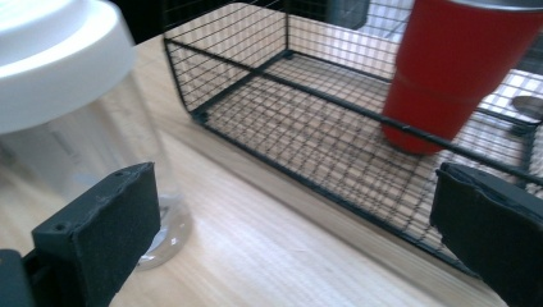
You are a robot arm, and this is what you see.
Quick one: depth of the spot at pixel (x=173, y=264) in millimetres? 211 mm
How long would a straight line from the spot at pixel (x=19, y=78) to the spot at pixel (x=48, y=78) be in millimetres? 7 mm
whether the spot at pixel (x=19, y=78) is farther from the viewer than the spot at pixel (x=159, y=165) no
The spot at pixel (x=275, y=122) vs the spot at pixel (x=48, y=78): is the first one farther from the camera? yes
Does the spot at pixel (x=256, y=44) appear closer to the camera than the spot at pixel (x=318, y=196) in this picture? no
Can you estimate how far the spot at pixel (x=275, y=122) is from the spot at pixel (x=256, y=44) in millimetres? 208 mm
